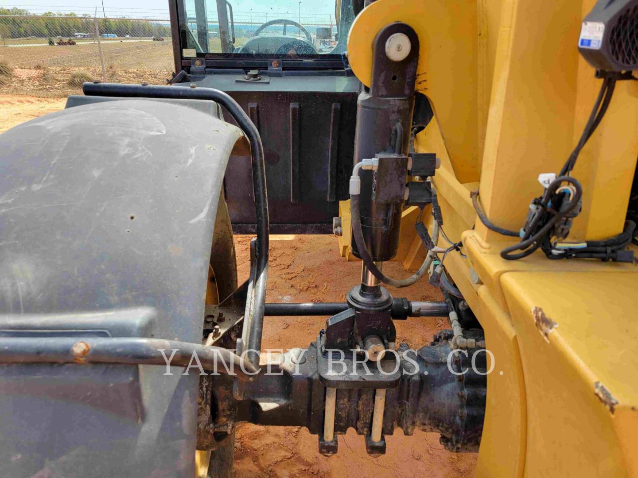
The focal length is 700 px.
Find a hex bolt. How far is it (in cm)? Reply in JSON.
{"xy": [378, 414], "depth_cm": 208.5}
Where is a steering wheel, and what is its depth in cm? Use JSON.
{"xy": [284, 24], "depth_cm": 425.5}
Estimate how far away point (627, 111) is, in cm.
173.7
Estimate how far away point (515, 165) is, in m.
1.839
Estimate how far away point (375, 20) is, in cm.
196.8
